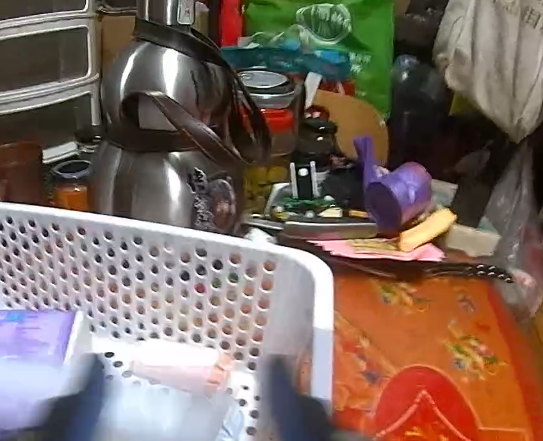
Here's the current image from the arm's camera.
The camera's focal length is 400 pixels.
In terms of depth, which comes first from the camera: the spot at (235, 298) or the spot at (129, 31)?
The spot at (235, 298)
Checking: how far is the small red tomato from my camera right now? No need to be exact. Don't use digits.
Not in frame
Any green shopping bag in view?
Yes
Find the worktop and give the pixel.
(434, 352)
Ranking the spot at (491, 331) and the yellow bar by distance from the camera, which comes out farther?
The yellow bar
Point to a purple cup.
(400, 194)
